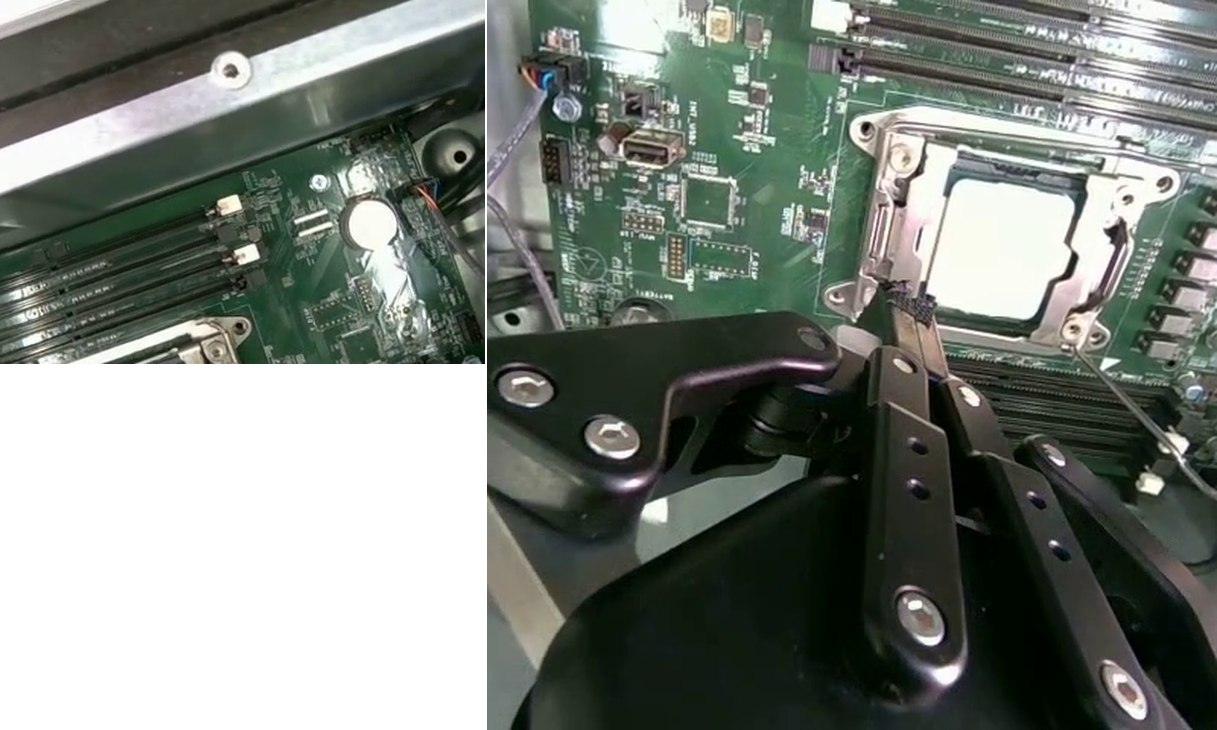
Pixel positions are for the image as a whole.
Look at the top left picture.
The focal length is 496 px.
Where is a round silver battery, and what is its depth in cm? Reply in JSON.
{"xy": [369, 223], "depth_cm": 20.5}
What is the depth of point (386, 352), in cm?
20.9
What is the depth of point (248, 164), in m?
0.207
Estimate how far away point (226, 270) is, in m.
0.208
